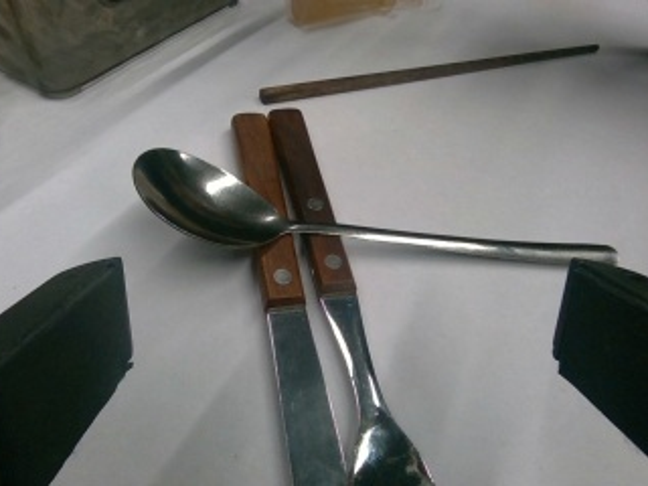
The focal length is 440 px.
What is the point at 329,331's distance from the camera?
0.470 feet

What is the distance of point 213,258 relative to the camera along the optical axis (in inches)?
6.13

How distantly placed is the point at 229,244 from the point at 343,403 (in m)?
0.060

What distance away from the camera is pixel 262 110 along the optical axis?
0.215 metres

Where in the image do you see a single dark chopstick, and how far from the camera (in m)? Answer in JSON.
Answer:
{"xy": [430, 71], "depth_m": 0.260}

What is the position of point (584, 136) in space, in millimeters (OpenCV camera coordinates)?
(141, -58, 244)

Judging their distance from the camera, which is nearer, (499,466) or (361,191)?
(499,466)

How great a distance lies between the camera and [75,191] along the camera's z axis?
0.164 meters

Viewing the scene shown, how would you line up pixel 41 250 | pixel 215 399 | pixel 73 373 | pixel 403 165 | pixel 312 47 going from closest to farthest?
pixel 73 373
pixel 215 399
pixel 41 250
pixel 403 165
pixel 312 47

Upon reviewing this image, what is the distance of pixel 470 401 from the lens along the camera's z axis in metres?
0.138

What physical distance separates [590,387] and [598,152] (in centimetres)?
19.9

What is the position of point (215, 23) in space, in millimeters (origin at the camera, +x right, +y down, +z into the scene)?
(-66, -133, 262)

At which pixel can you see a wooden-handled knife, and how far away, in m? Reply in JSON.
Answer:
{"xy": [278, 274], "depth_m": 0.143}

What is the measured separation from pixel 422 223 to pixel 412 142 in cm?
5.4

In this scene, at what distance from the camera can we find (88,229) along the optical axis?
0.154 m

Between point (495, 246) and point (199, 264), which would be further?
point (495, 246)

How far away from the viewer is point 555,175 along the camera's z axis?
21.9 centimetres

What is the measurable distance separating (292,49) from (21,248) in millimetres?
182

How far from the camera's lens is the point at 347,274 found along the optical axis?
0.484 ft
